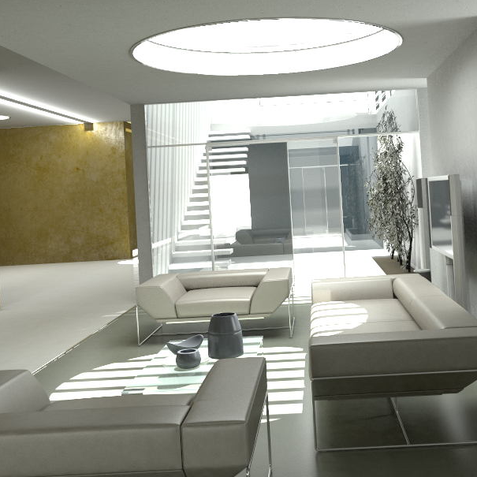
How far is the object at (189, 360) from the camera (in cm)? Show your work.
Edges: (175, 358), (201, 358)
Actual size ≈ 17.9 cm
Size in pixels = 201 − 175 = 26 px
Focal length ≈ 700 px
Depth = focal length × actual size / size in pixels = 700 × 17.9 / 26 = 481.9 cm
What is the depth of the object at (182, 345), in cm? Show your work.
Edges: (168, 348), (203, 339)
Actual size ≈ 27.7 cm
Size in pixels = √((203 − 168)² + (348 − 339)²) = 36 px
Depth = focal length × actual size / size in pixels = 700 × 27.7 / 36 = 538.6 cm
